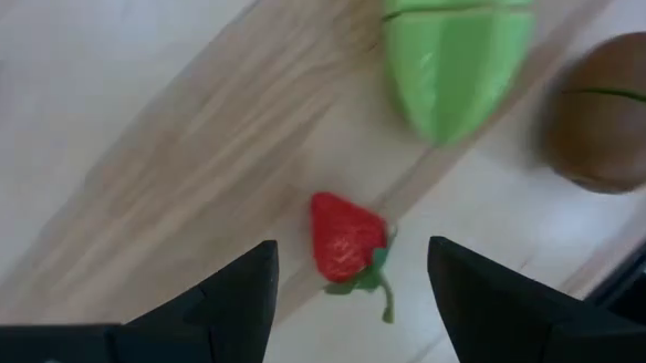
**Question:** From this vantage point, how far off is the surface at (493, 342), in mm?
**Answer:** 72 mm

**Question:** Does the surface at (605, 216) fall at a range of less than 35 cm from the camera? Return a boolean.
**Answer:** true

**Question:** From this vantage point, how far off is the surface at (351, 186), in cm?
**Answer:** 15.3 cm

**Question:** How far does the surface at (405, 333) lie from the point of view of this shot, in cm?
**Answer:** 17.9 cm

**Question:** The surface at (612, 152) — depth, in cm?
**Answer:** 13.8 cm

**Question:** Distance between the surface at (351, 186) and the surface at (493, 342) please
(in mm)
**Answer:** 90 mm

